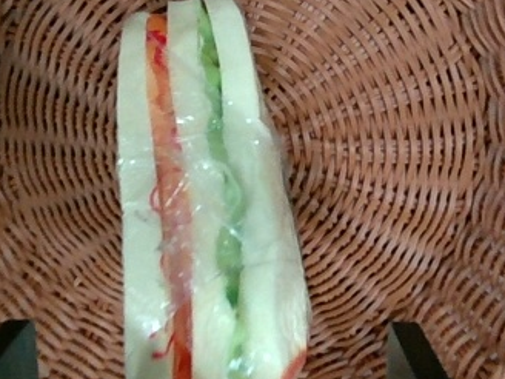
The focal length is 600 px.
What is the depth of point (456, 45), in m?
0.240
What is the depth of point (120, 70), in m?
0.213
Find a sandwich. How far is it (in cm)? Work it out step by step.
Pixel: (204, 247)
Opposite edges: (122, 222), (291, 216)
Span in the image = sqrt((291 - 122)^2 + (222 - 216)^2) = 169 px
Actual span: about 5.4 cm
Distance from the camera = focal length * actual span / span in the image = 600 * 5.4 / 169 = 19.2 cm
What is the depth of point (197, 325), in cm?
17.0
